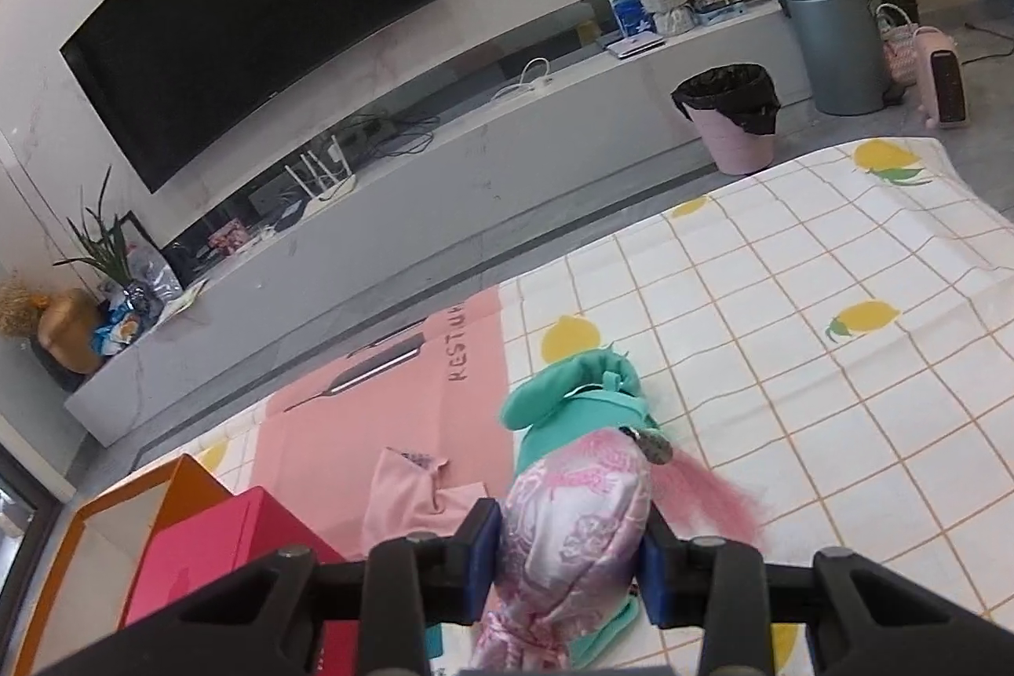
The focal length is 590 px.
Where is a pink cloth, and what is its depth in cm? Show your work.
Pixel: (574, 512)
Opposite edges: (500, 539), (633, 566)
Span in pixels = √((633 - 500)² + (566 - 539)²) = 136 px
True span ≈ 3.0 cm
Depth = focal length × true span / span in pixels = 590 × 3.0 / 136 = 13.0 cm
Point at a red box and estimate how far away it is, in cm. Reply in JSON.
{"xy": [246, 526], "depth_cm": 27.1}
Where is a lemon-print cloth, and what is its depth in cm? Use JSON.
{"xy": [953, 399], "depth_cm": 28.1}
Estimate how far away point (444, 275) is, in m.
1.632
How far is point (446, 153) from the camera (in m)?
1.568
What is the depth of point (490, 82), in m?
1.702
